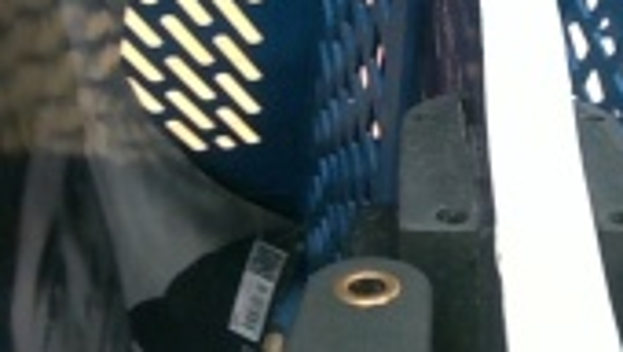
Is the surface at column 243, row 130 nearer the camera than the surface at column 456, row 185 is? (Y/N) N
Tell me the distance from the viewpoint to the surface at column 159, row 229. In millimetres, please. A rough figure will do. 286
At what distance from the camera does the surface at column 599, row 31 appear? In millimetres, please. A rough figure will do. 233
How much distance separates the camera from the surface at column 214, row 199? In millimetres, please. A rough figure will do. 318
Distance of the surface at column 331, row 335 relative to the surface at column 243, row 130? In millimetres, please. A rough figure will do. 248
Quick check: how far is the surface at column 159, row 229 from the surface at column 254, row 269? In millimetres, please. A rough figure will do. 52
